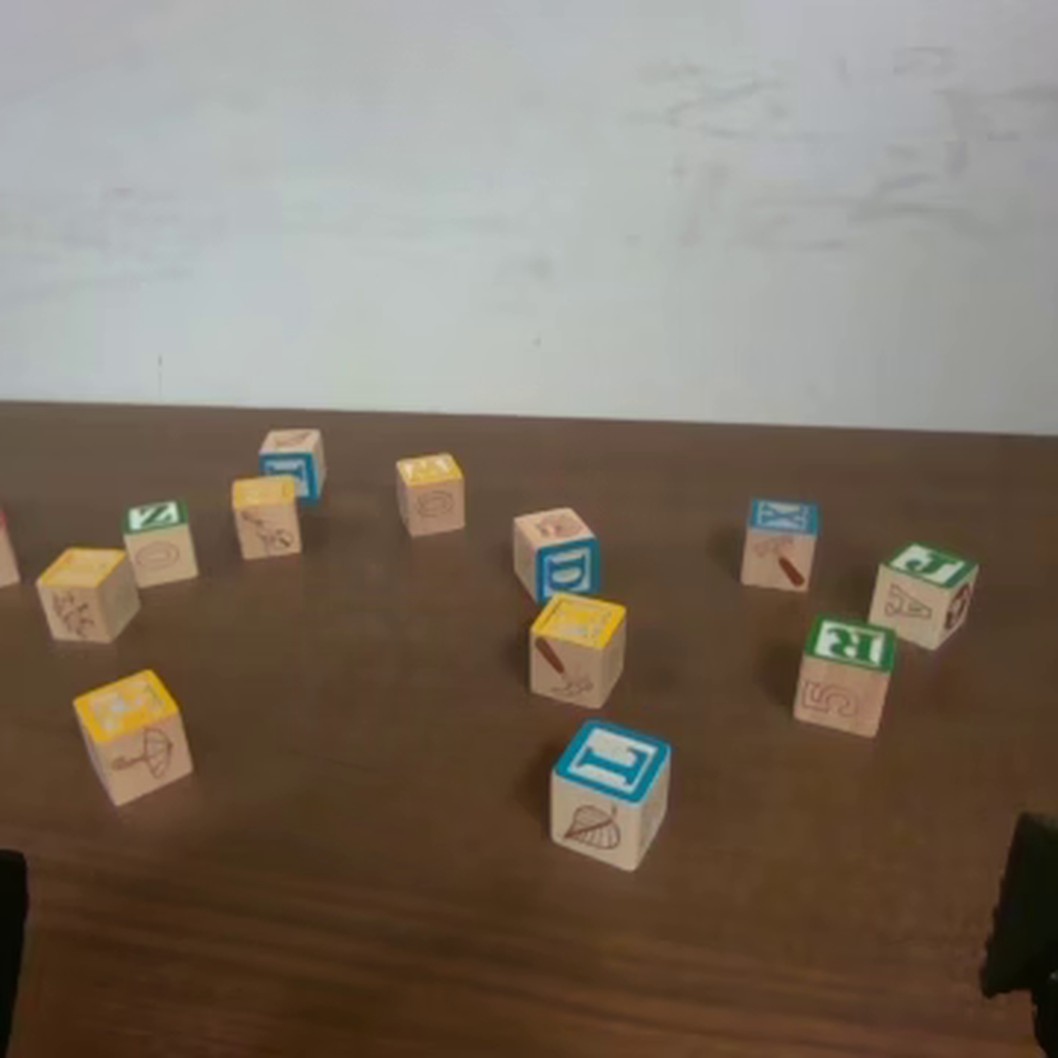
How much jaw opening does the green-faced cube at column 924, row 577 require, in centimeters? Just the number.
3.9
